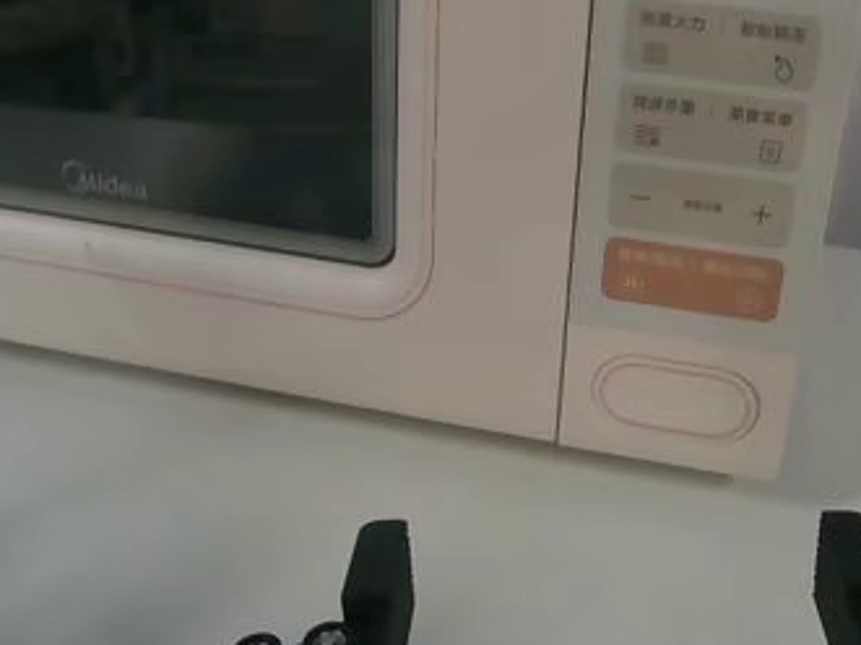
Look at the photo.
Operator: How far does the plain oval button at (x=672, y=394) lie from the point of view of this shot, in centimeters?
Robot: 35.6
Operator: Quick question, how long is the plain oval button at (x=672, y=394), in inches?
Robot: 2.3
